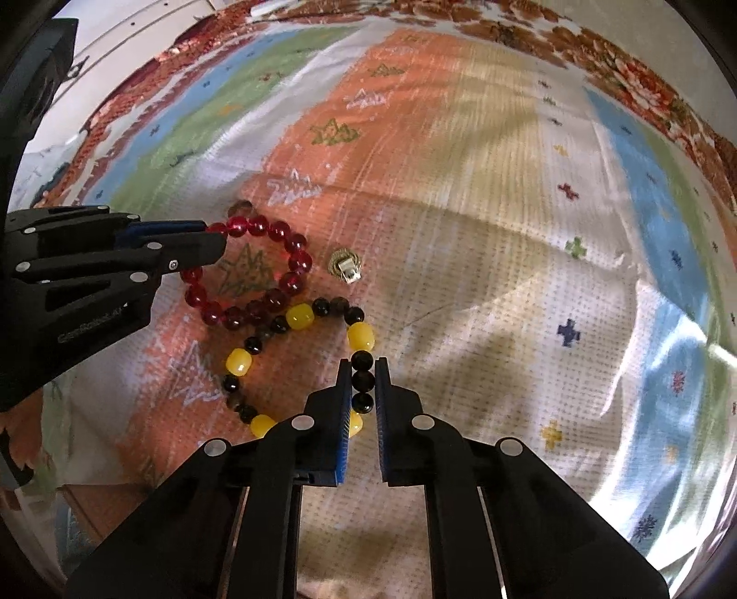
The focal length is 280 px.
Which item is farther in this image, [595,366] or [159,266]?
[595,366]

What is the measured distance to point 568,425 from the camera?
10.9 cm

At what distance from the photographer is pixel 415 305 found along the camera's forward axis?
0.141 meters

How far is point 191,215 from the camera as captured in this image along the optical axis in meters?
0.174

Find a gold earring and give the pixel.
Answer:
(344, 267)

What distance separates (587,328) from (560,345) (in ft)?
0.081

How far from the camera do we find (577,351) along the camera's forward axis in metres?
0.123

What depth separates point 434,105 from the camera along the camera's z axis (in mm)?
205

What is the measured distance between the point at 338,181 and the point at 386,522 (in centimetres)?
19.9

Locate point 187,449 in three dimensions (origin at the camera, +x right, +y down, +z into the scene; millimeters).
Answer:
(-99, 81, 117)

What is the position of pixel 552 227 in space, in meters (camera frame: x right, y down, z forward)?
(0.119, -0.048, 0.150)

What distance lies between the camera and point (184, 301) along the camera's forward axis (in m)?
0.149

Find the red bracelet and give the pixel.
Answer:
(295, 263)

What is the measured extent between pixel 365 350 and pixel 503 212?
4.69 inches

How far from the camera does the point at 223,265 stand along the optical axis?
0.519ft

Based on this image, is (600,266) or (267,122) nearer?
(600,266)

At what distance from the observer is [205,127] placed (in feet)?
0.715

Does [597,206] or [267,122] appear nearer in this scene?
[597,206]
